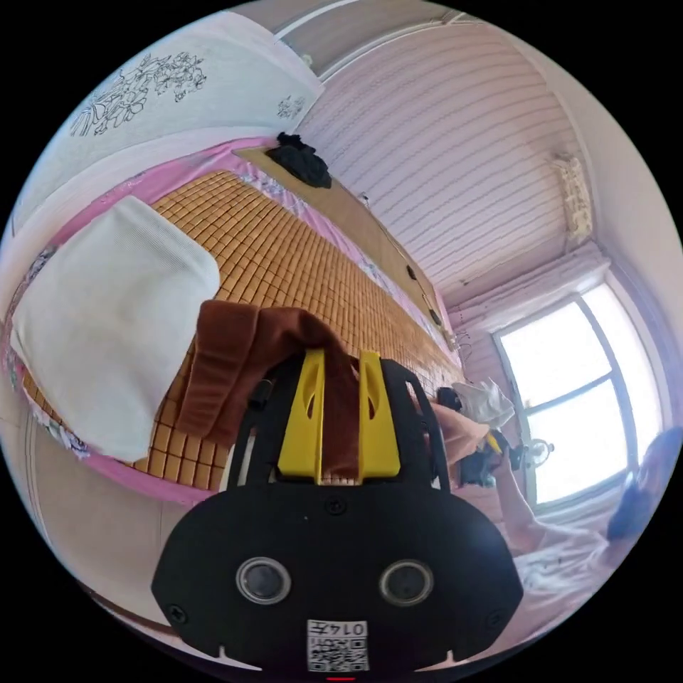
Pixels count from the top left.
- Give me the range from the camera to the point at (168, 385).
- 0.21 m.
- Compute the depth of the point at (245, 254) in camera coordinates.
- 0.40 m.
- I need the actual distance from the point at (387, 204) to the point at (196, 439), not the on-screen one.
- About 1.99 m.
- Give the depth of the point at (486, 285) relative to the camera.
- That's 2.10 m.
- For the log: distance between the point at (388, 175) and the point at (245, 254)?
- It's about 1.63 m.
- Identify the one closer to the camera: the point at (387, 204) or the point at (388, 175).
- It's the point at (388, 175).
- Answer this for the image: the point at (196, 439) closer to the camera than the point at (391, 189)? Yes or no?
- yes
